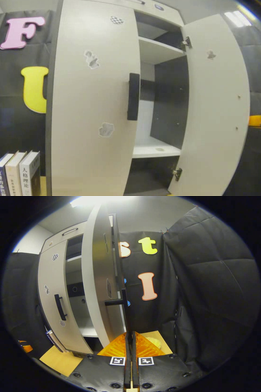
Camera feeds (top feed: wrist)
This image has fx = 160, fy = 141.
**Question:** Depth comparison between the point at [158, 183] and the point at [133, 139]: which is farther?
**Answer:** the point at [158, 183]

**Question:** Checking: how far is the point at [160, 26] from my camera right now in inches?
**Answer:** 25.3 inches

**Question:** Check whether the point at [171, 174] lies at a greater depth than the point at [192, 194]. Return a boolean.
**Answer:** true

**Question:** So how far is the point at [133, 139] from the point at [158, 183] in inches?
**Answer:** 13.1 inches

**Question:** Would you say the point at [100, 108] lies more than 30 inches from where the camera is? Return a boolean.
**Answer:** false

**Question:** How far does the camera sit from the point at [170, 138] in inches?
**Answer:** 26.4 inches

